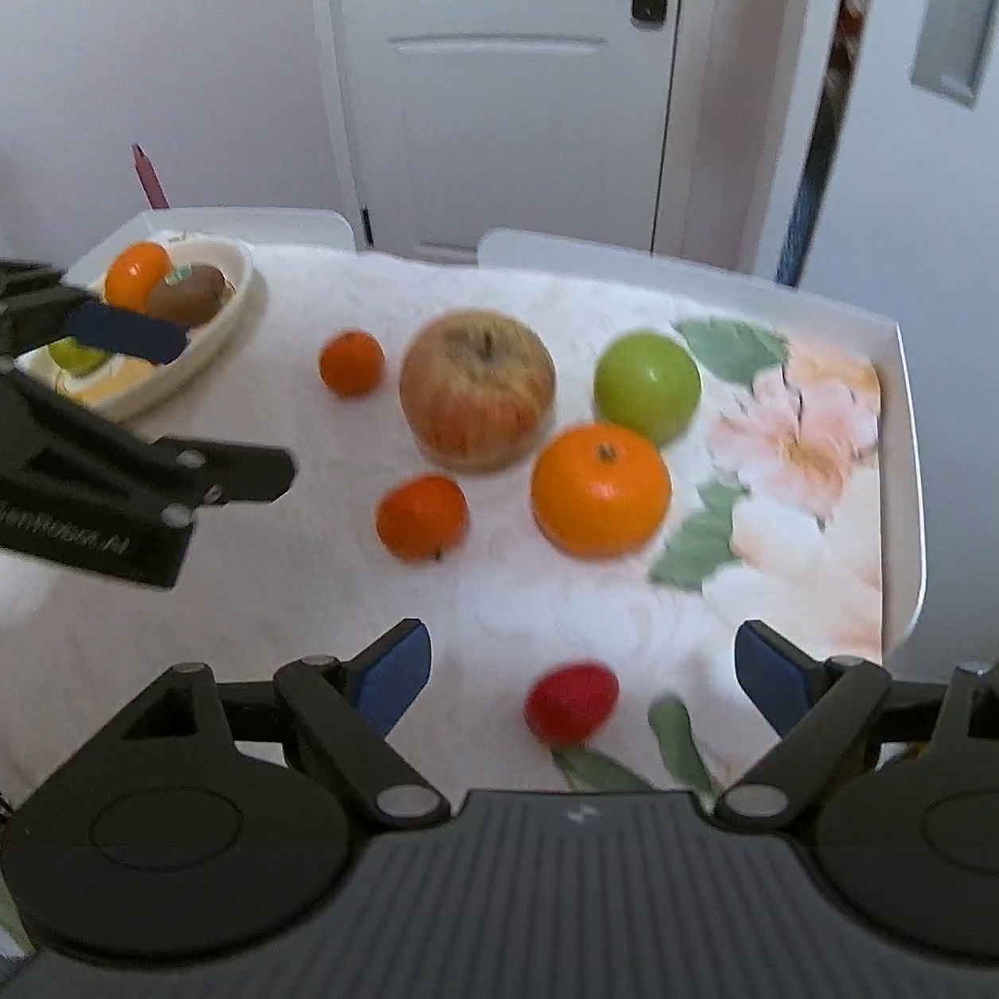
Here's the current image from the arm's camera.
Q: Depth to the large pale russet apple near (477, 375), please.
1. 16.5 cm
2. 23.6 cm
A: 2
Q: how far between the large pale russet apple near (477, 375) and the kiwi near (190, 296)
1. 25.1 cm
2. 51.6 cm
A: 1
Q: For this image, determine the depth of the kiwi near (190, 296).
1. 9.3 cm
2. 17.3 cm
3. 32.1 cm
A: 3
